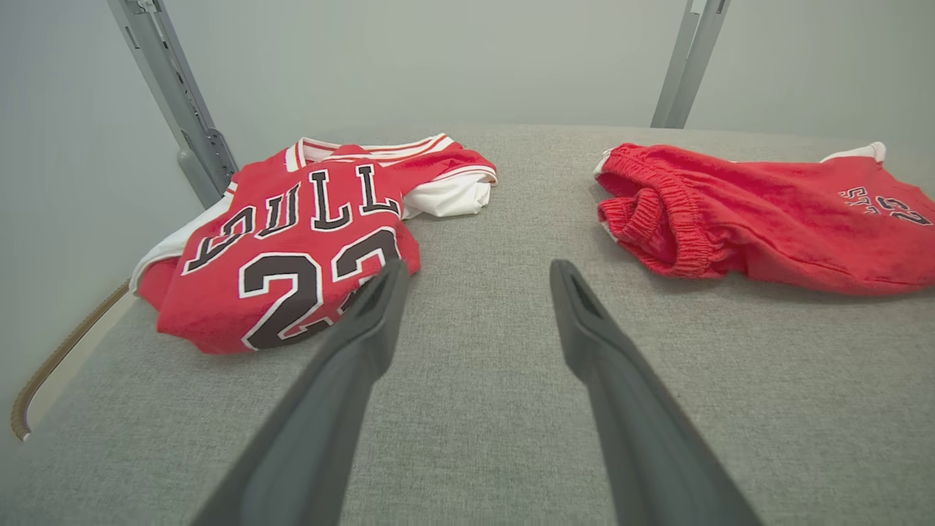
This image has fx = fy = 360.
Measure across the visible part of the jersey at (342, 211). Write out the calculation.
Physical size ≈ 27.3 cm
Edges: (156, 326), (456, 142)
Size in pixels = √((456 − 156)² + (326 − 142)²) = 352 px
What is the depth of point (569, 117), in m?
0.75
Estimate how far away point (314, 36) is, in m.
0.68
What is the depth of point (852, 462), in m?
0.16
